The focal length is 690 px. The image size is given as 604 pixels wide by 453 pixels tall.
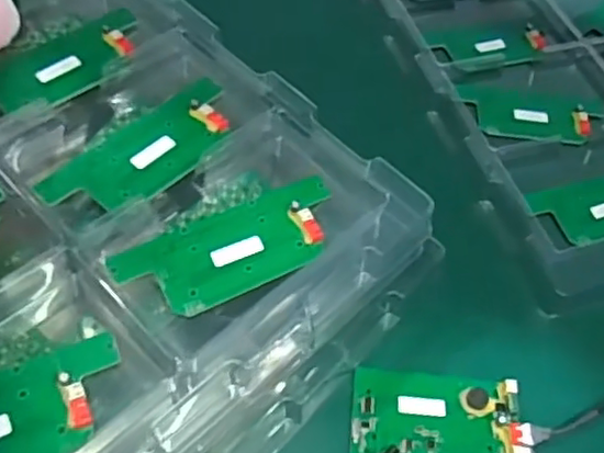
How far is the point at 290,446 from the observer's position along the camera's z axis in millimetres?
417

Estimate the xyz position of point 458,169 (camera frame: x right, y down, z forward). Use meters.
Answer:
(0.129, -0.047, 0.558)

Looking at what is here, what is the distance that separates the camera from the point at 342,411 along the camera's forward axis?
0.436 m

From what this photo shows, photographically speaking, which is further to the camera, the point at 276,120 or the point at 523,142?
the point at 523,142

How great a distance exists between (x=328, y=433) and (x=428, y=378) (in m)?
0.077

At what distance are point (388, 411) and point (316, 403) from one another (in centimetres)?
4.6

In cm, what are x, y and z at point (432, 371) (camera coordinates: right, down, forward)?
(8.7, 9.6, 45.8)

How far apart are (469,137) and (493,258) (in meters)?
0.100

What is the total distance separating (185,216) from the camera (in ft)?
1.471

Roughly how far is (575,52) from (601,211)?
0.188 m

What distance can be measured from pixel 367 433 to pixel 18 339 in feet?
0.685

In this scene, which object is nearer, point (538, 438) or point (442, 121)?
point (538, 438)

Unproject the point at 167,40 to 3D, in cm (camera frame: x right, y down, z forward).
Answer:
(-9.6, -13.5, 49.8)

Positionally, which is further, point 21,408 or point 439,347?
point 439,347

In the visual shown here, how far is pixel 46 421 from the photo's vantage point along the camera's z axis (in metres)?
0.359

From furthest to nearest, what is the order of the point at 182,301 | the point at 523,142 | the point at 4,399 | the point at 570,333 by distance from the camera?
the point at 523,142 > the point at 570,333 > the point at 182,301 > the point at 4,399

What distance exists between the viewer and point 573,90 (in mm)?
629

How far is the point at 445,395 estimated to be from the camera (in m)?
0.446

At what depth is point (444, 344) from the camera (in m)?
0.472

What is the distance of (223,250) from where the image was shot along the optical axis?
1.344 feet

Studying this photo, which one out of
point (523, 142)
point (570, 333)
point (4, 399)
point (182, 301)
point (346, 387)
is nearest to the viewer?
point (4, 399)

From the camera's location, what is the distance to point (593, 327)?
49.9 cm

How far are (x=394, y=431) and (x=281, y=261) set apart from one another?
12.8cm
